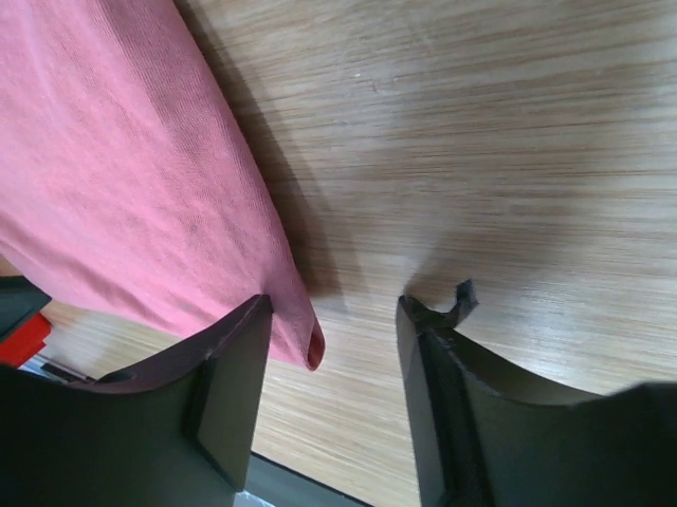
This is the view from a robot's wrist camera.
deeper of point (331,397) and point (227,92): Point (331,397).
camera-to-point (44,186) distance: 18.5 cm.
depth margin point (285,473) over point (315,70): 24.5 cm.
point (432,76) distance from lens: 9.6 cm.
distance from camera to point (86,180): 16.5 cm.
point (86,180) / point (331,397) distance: 15.7 cm.
